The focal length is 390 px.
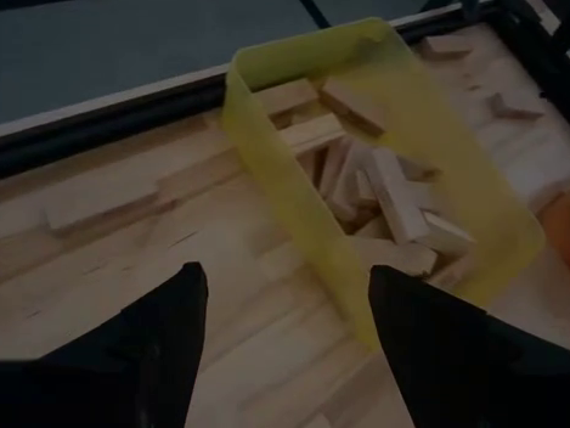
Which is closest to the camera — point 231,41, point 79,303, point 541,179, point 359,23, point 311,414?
point 79,303

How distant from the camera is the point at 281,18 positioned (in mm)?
1706

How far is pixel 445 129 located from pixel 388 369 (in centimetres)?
22.2

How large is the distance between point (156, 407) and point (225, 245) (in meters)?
0.239

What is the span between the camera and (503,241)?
37.0cm

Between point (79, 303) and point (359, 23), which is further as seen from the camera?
point (359, 23)

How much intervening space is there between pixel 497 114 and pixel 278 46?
33.8 centimetres

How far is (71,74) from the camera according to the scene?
122.0 centimetres

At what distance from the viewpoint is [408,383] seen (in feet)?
0.289

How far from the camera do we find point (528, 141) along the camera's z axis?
20.46 inches

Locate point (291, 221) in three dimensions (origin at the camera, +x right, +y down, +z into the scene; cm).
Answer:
(0.4, 0.6, 31.6)

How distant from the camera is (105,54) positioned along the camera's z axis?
4.264ft

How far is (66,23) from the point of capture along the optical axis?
50.60 inches

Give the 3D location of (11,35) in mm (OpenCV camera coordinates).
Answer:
(-877, -571, 1194)

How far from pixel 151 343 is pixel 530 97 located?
25.26 inches

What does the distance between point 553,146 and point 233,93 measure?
17.98 inches

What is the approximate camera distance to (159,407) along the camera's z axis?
0.067 m

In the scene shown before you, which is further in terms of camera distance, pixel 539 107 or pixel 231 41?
pixel 231 41

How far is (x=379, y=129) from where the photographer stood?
0.398 m

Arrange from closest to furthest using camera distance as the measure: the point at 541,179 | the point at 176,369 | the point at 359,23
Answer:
the point at 176,369
the point at 359,23
the point at 541,179

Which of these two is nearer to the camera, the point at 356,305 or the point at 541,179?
the point at 356,305

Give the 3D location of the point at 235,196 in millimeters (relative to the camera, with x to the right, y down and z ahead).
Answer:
(-42, -14, 321)

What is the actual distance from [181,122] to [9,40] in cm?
125.6
